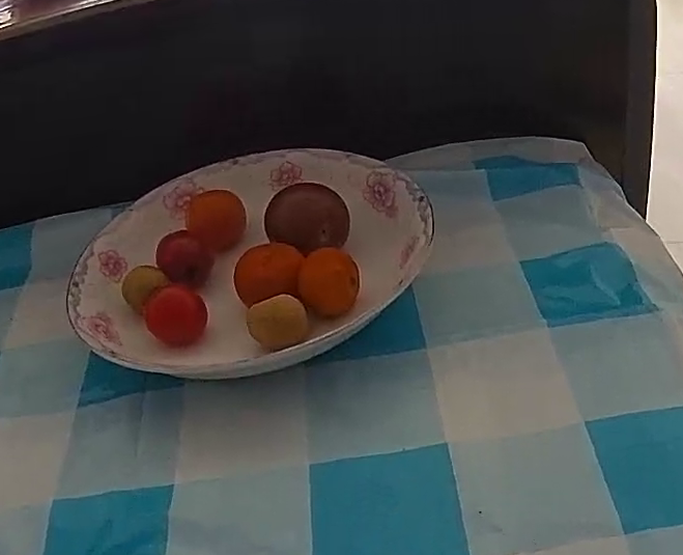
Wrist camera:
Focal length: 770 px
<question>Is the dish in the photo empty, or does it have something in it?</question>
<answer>It has something in it</answer>
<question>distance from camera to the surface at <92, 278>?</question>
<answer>14.6 inches</answer>
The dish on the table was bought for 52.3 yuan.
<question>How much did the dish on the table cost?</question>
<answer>The dish cost 52.3 yuan.</answer>
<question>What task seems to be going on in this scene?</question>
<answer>Picking or placing fruit in a dish</answer>
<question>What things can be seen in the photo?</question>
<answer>A floral dish holding several round fruits sits on a table covered with a blue and white checked cloth.</answer>
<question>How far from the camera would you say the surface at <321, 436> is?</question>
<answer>11.7 inches</answer>
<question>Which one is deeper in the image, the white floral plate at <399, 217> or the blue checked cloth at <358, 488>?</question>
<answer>the white floral plate</answer>
